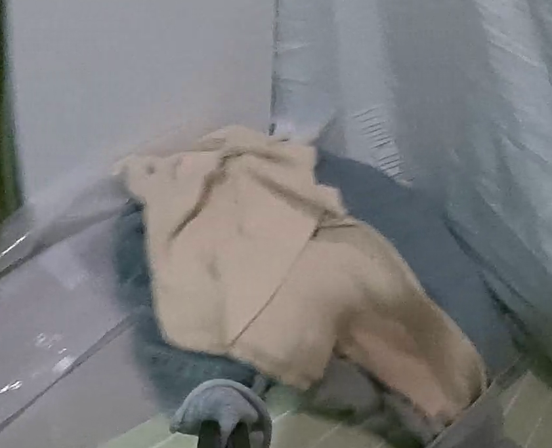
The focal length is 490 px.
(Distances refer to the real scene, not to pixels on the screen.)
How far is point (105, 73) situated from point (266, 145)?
20.6cm

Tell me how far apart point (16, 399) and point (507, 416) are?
463 millimetres

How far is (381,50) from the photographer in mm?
541

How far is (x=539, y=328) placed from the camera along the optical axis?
47.9cm

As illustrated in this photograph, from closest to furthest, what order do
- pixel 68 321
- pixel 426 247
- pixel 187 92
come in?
pixel 68 321
pixel 426 247
pixel 187 92

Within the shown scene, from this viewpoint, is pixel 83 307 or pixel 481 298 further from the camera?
pixel 481 298

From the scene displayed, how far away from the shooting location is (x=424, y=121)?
1.727ft

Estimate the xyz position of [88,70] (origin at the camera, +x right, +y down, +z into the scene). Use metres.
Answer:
(-0.196, -0.175, 0.492)

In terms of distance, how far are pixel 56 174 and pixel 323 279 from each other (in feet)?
1.04

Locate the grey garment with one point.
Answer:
[222,401]

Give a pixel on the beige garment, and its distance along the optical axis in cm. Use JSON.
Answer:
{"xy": [276, 267], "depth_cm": 38.8}

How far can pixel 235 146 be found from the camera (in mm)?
468

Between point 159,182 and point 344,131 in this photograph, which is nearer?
point 159,182

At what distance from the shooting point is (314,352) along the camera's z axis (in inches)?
14.90

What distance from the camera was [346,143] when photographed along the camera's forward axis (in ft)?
2.05

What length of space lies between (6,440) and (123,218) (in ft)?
0.81

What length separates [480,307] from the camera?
49.3cm

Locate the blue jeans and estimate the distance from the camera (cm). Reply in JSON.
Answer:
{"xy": [151, 359], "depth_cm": 37.8}

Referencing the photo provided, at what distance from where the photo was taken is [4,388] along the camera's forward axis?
33.7 cm

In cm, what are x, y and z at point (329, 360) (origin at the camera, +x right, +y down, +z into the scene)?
(4.7, 11.4, 40.4)
